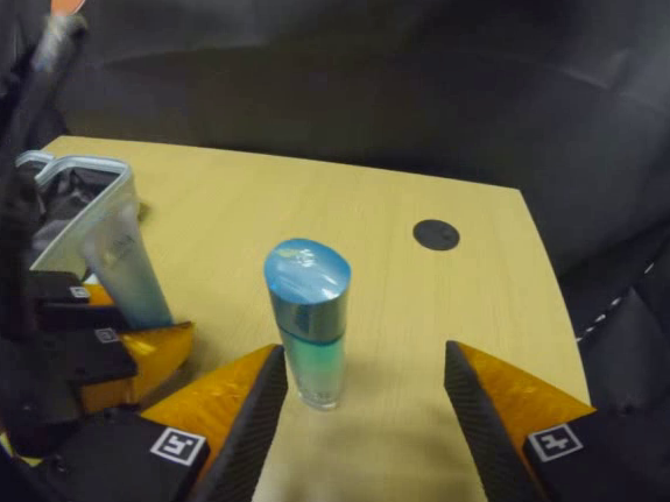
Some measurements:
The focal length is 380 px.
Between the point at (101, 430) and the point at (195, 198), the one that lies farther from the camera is the point at (195, 198).
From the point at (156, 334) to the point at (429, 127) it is 20 inches.
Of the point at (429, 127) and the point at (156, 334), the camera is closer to the point at (156, 334).
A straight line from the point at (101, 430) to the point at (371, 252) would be 15 inches long.
